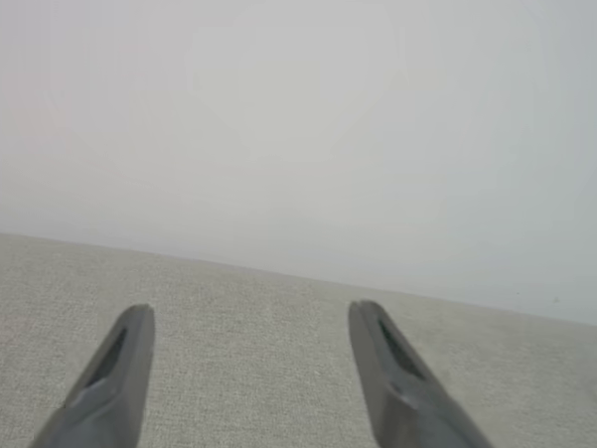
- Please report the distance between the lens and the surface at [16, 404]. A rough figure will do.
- Approx. 257 mm
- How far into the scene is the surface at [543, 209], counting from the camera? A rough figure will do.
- Approx. 707 mm
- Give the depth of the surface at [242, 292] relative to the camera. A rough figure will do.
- Approx. 417 mm
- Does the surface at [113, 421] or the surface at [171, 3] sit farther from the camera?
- The surface at [171, 3]
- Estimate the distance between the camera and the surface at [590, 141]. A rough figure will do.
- Approx. 680 mm
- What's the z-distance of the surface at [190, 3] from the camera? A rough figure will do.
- Approx. 516 mm
